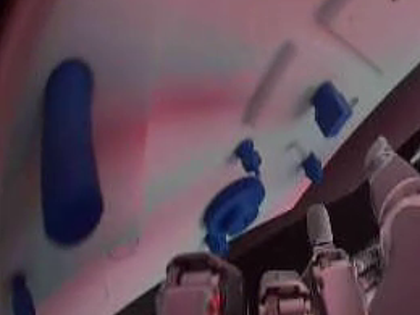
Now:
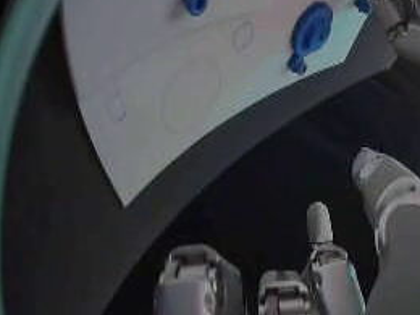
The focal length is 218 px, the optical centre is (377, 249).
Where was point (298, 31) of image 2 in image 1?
[211, 214]
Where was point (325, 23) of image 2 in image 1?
[249, 205]
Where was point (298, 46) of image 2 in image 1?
[212, 228]
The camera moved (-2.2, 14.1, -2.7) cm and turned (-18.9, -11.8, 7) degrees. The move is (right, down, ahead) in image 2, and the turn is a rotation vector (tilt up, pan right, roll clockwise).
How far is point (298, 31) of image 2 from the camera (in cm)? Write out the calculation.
Same point in image 1: (211, 214)
Lens distortion: too large to triangulate
Depth ≈ 19.2 cm
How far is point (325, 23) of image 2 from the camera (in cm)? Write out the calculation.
Same point in image 1: (249, 205)
Lens distortion: too large to triangulate
Depth ≈ 20.7 cm
